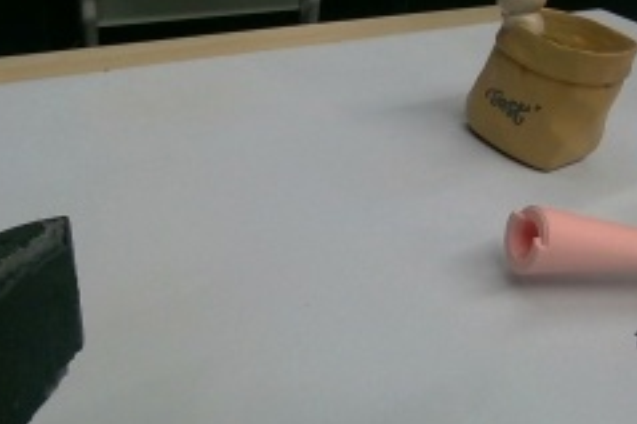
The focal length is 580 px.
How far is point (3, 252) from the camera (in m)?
0.07
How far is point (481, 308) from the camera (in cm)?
25.2
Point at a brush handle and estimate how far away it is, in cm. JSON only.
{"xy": [561, 244], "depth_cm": 24.5}
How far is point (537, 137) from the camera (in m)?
0.34
